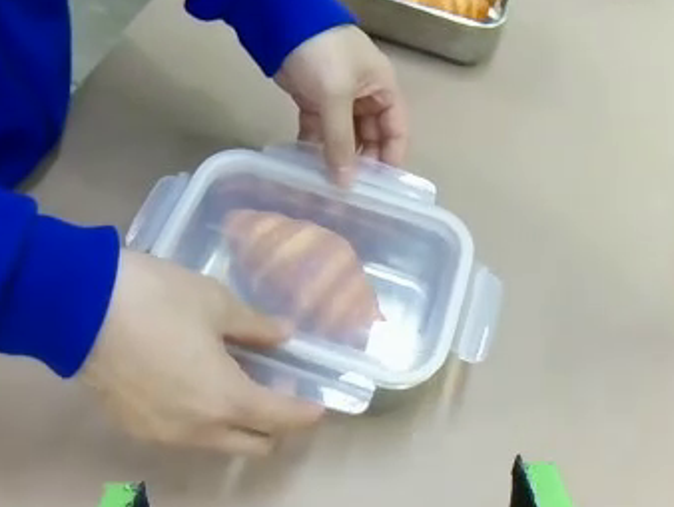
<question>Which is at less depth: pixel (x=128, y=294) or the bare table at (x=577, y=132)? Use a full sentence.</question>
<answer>Between pixel (x=128, y=294) and the bare table at (x=577, y=132), the one closer to the camera is pixel (x=128, y=294).</answer>
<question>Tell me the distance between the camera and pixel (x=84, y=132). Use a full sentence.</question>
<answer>The scene depth at pixel (x=84, y=132) is 571 mm.</answer>
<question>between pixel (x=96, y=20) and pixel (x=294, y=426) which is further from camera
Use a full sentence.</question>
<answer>When pixel (x=96, y=20) and pixel (x=294, y=426) are compared by camera distance, the farther is pixel (x=96, y=20).</answer>
